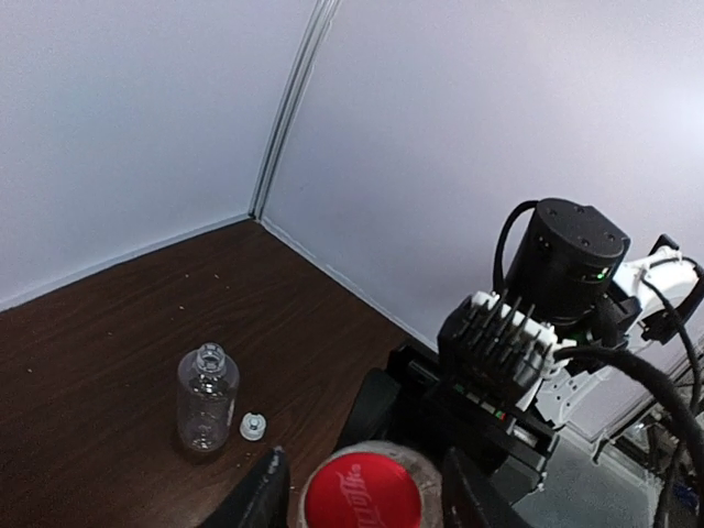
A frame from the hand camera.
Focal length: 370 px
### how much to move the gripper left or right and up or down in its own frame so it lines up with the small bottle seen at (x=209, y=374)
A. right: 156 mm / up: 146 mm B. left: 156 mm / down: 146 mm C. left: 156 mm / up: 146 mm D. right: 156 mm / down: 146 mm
B

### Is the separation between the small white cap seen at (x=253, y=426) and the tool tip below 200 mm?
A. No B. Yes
A

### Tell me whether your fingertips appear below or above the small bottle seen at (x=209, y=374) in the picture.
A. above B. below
B

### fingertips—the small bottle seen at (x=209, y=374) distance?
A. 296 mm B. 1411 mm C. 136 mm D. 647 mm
A

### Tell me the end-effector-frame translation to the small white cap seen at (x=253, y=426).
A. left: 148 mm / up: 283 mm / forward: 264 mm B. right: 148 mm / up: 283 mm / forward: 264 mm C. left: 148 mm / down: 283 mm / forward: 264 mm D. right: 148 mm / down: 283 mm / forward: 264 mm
C

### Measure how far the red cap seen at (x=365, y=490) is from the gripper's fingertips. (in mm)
15 mm

